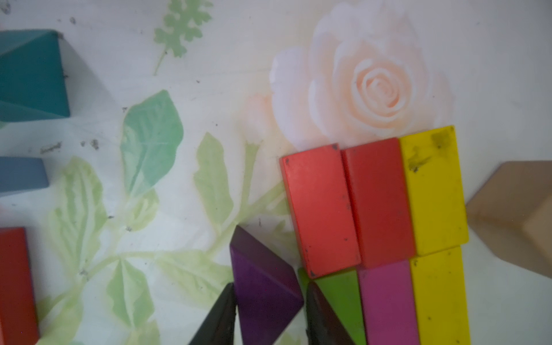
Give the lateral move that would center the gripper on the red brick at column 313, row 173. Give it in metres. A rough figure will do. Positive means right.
+0.02
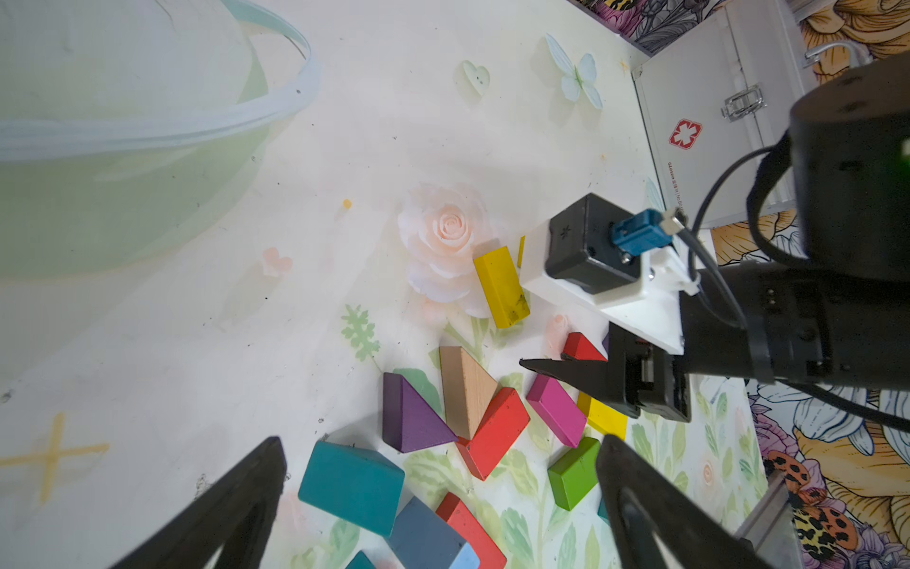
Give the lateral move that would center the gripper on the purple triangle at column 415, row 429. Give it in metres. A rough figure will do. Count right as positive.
-0.02
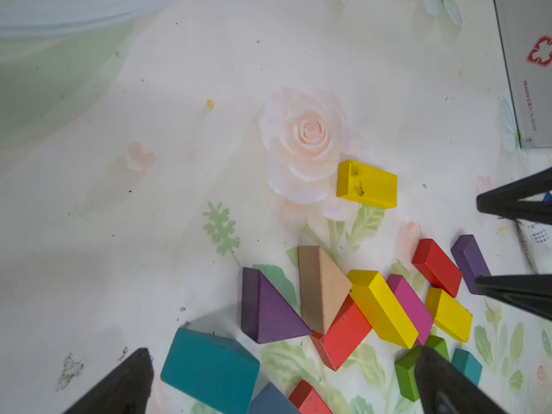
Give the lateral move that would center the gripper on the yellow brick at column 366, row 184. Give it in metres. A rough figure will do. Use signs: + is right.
+0.07
